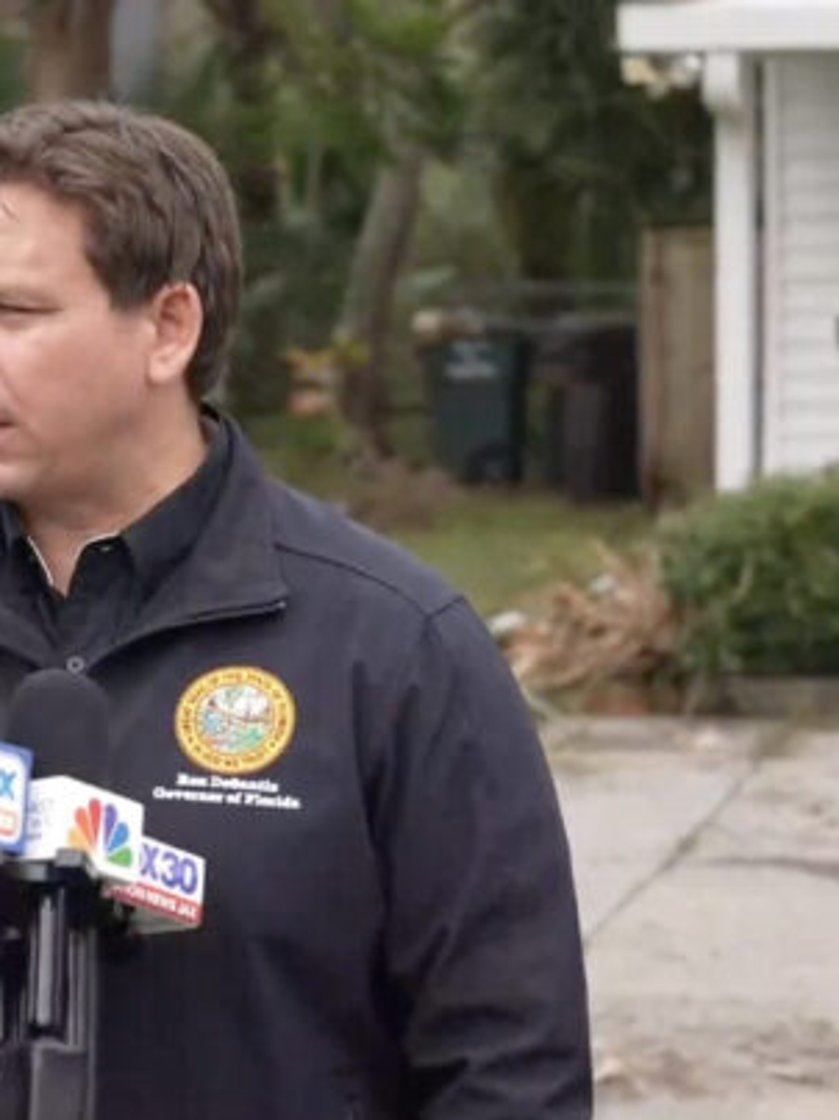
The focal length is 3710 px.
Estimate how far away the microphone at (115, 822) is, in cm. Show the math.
Edge pixels: (26, 677), (181, 932)
True size across the view ≈ 25.5 cm
Size in pixels = sqrt((181 - 26)^2 + (932 - 677)^2) = 298 px
Distance from the camera = focal length * true size / size in pixels = 3710 * 25.5 / 298 = 317.5 cm
